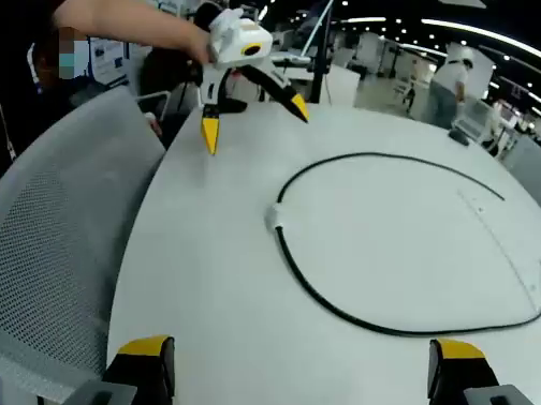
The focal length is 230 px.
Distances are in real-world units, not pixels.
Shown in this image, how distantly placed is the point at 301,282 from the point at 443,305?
0.157 metres

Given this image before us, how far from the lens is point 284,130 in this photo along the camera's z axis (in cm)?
45.7

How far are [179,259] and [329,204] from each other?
18.9 centimetres

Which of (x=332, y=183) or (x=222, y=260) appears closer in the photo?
(x=222, y=260)

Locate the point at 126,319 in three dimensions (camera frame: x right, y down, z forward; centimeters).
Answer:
(-14.2, 10.5, 16.4)

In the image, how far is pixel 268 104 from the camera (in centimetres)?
60.3

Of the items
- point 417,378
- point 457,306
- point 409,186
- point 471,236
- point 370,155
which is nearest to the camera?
point 417,378

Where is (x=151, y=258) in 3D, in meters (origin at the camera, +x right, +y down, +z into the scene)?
(-0.131, 0.057, 0.219)

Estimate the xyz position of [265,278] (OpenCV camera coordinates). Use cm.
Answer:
(-0.5, 7.0, 20.3)

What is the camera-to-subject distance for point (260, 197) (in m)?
0.291

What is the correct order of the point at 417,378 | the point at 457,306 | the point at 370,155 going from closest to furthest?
the point at 417,378 < the point at 457,306 < the point at 370,155

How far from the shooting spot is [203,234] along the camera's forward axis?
245mm

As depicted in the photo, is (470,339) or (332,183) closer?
(470,339)

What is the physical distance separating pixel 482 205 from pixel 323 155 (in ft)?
1.080

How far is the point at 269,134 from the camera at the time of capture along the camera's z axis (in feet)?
1.444

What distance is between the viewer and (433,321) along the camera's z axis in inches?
6.10

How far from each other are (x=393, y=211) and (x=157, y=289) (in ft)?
0.973

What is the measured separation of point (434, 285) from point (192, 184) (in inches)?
13.21

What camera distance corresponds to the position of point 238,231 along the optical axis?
24.7cm

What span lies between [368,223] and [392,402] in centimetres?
20.1

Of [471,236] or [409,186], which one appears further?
[409,186]

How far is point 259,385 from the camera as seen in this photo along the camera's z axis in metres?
0.129

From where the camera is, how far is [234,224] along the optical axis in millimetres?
256
